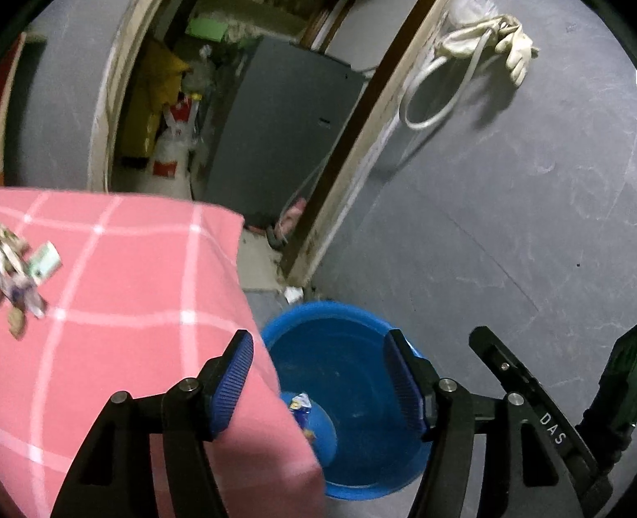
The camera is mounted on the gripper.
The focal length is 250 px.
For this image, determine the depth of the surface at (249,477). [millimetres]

It's roughly 91 millimetres from the lens.

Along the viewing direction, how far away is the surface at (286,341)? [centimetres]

Somewhere near 33.3 centimetres.

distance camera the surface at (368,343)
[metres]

I'd estimate 0.381 metres.

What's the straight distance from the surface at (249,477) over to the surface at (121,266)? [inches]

approx 7.0 inches

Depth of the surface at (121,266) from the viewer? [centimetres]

Somewhere near 15.9 centimetres.

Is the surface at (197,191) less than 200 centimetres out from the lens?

Yes.

